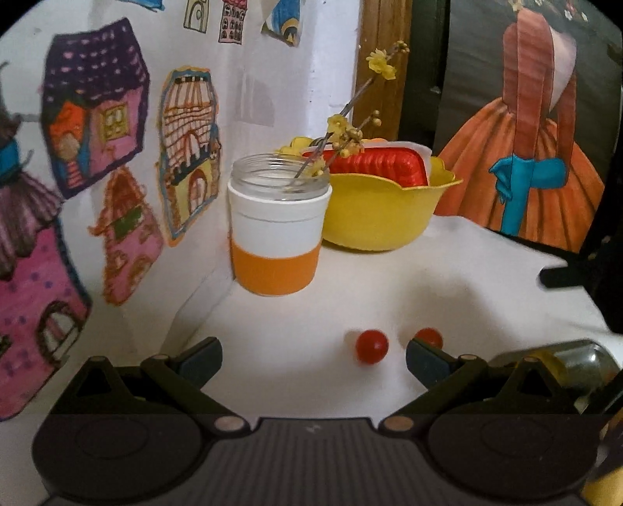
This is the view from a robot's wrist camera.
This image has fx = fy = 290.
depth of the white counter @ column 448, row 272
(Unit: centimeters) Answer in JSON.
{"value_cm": 31.2}
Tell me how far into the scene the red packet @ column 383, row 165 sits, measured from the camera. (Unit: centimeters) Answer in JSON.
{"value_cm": 28.1}
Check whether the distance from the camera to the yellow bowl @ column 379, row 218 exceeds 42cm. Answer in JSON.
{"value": false}
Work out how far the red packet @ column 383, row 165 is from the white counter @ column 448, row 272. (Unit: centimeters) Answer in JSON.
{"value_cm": 14.4}
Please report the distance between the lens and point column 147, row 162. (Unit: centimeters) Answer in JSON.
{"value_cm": 11.6}
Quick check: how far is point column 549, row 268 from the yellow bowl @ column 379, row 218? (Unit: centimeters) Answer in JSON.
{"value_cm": 16.5}
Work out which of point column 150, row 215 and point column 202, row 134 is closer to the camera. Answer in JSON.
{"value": "point column 150, row 215"}
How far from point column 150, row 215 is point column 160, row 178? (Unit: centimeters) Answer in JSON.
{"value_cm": 2.1}
